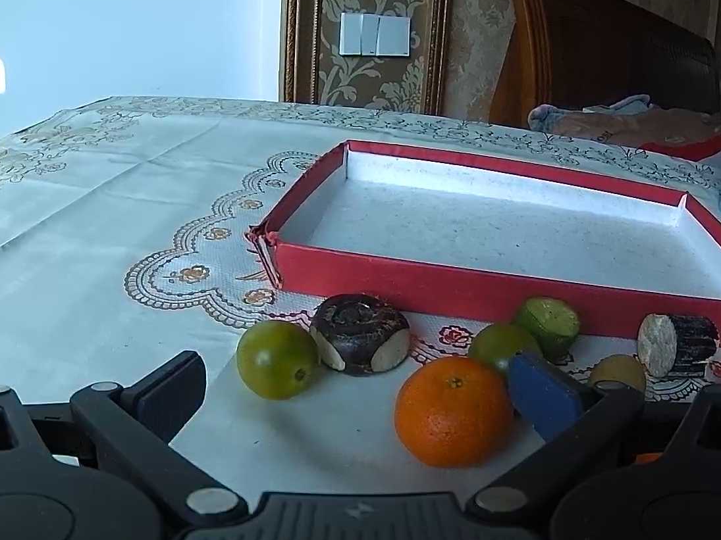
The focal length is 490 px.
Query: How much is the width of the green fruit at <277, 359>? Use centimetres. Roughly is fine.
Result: 3
